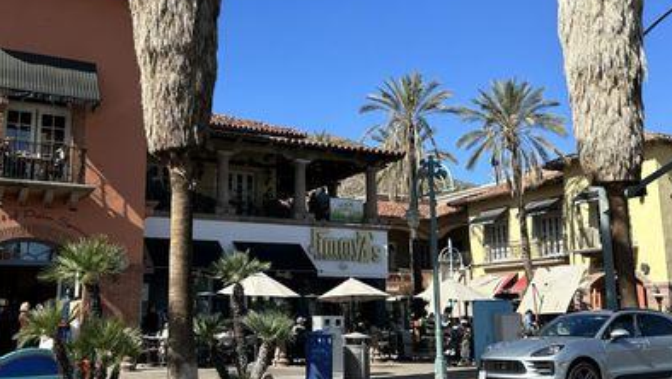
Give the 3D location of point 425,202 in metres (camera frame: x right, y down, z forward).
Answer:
(5.82, 0.83, 50.40)

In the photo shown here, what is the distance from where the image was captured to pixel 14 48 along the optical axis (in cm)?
2056

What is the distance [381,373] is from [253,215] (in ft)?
29.9

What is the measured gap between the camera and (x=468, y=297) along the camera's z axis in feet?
72.1

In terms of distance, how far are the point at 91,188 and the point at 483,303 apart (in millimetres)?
10777

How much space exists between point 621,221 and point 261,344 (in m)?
11.0

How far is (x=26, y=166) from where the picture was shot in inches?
792

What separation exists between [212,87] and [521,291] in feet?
97.8

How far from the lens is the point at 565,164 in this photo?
38842 millimetres

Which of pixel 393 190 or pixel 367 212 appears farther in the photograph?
pixel 393 190

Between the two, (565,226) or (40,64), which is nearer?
(40,64)

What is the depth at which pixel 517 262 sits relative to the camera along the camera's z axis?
42165mm

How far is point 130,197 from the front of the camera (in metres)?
21.6

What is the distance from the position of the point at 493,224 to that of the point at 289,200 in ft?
59.8

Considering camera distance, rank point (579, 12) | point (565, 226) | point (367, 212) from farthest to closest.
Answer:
point (565, 226) > point (367, 212) > point (579, 12)

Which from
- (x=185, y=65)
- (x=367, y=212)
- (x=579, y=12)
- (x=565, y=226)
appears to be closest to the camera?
(x=185, y=65)

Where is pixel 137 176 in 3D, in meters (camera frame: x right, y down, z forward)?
(-5.76, -0.37, 21.84)

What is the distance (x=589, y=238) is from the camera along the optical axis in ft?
124

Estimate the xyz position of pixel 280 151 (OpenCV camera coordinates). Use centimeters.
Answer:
(-192, -132, 2624)

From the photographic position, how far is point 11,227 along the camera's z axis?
19888 mm

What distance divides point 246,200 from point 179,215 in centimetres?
1408

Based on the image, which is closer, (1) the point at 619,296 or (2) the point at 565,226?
(1) the point at 619,296

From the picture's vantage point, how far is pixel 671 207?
118 ft
